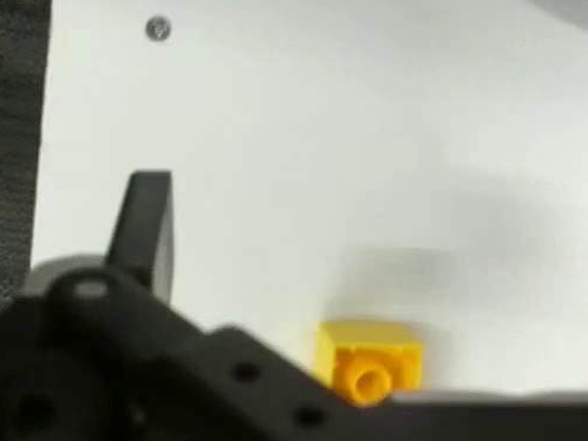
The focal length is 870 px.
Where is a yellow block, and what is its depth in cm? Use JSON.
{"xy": [371, 359], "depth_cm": 28.6}
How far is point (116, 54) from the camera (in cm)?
27.2
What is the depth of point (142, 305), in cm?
11.1
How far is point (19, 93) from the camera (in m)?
1.047
